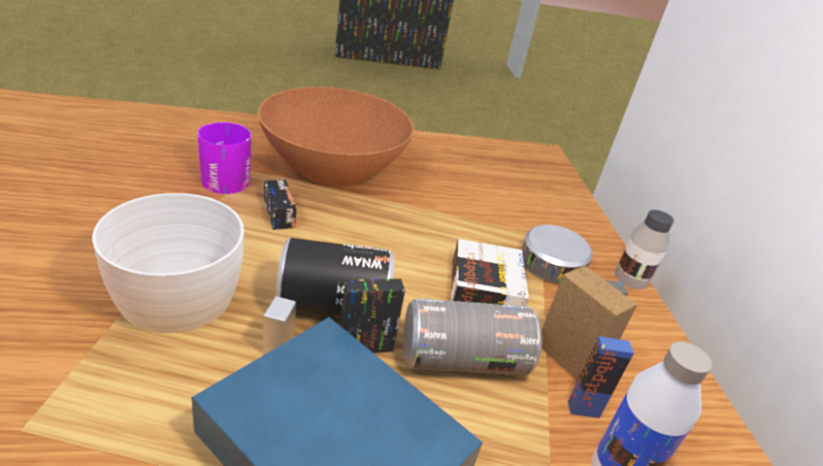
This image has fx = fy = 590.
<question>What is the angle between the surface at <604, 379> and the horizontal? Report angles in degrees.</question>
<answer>90</answer>
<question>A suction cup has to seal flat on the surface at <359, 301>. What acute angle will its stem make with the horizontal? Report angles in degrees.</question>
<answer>0</answer>
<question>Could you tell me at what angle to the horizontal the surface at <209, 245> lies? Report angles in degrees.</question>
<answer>78</answer>
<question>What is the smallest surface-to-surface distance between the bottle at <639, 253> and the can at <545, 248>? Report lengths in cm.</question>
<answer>4.1</answer>
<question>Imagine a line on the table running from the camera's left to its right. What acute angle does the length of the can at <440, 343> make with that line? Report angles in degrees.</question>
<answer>4</answer>
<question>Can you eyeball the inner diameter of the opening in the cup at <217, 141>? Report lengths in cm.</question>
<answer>6.1</answer>
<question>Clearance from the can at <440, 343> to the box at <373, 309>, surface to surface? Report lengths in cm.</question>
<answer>0.9</answer>
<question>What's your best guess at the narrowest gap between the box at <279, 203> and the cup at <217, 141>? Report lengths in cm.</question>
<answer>3.3</answer>
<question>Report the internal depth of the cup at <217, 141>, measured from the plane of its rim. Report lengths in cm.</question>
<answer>6.7</answer>
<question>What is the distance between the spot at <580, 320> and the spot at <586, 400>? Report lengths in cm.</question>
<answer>7.4</answer>
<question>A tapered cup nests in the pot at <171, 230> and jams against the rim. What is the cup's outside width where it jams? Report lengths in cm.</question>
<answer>12.7</answer>
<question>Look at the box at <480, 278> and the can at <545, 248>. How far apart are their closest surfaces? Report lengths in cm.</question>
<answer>1.5</answer>
